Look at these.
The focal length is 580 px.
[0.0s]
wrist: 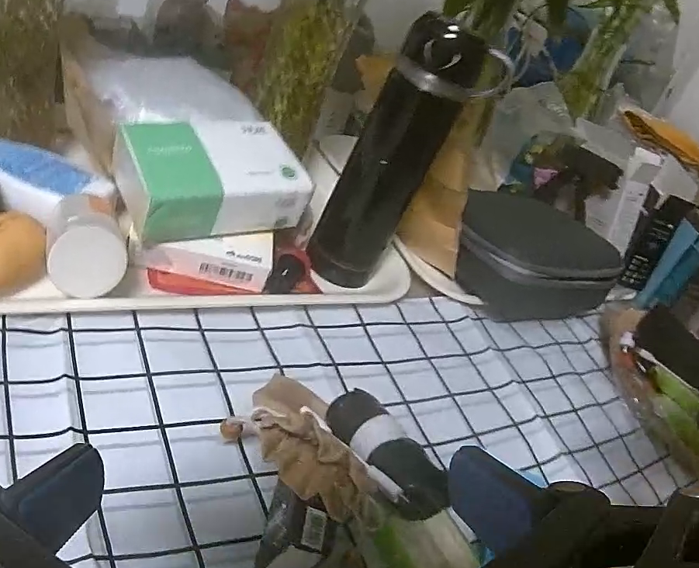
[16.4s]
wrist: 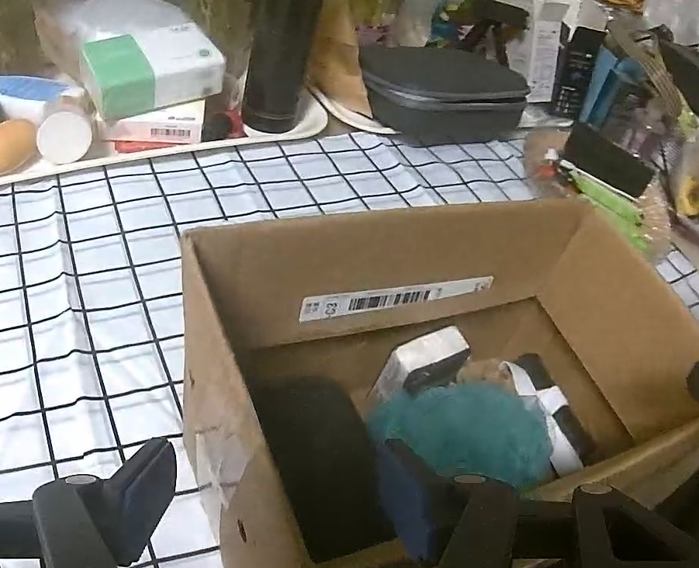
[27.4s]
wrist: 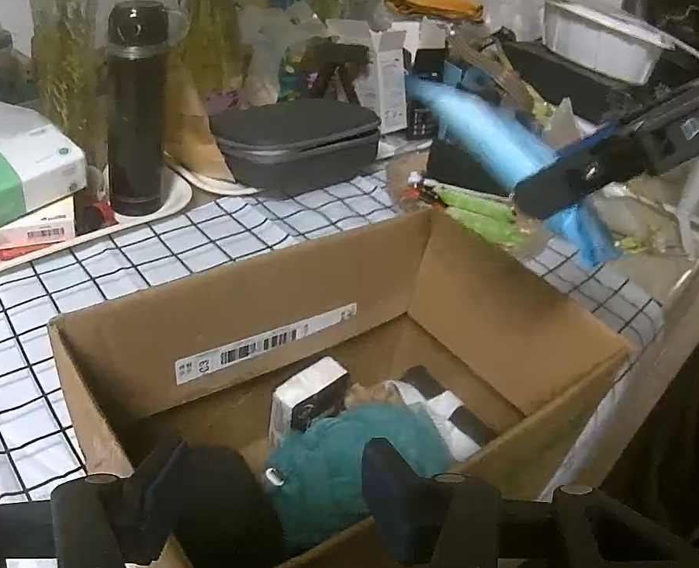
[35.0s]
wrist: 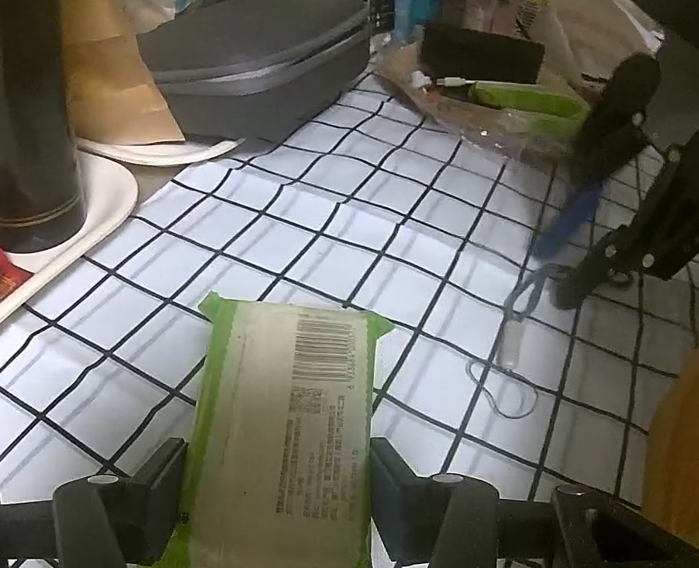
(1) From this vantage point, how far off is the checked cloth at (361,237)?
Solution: I'd say 34.2 centimeters.
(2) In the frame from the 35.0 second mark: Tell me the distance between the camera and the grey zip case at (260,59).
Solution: Maybe 35.0 centimeters.
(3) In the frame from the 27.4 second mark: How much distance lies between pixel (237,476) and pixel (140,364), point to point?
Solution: Around 7.9 centimeters, point to point.
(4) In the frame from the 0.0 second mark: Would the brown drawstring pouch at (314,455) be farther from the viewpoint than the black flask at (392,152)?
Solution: no
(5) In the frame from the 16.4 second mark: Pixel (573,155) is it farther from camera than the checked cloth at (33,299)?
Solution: yes
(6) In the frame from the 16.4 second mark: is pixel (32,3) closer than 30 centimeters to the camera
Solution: no
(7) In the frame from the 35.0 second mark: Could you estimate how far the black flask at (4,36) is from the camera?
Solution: Roughly 22.4 centimeters from the viewpoint.
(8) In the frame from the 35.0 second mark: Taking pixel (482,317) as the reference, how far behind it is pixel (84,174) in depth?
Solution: 4.6 centimeters, approximately.
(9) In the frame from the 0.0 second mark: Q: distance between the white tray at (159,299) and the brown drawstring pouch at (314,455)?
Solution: roughly 17.5 centimeters
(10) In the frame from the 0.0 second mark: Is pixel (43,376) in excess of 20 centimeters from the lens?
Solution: yes
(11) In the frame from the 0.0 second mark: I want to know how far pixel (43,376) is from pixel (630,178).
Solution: Straight line: 68.1 centimeters.
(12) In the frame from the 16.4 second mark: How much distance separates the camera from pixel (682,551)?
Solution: I'd estimate 7.1 centimeters.
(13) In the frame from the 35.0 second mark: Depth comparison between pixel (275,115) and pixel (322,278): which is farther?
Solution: Farther: pixel (275,115)
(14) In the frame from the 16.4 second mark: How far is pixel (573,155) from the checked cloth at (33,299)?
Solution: About 65.0 centimeters, straight-line.
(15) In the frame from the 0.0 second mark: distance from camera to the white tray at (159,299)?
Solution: Looks like 38.0 centimeters.
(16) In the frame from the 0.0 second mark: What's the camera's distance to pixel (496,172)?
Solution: Close to 74.4 centimeters.
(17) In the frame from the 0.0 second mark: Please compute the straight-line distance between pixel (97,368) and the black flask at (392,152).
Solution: About 26.6 centimeters, straight-line.
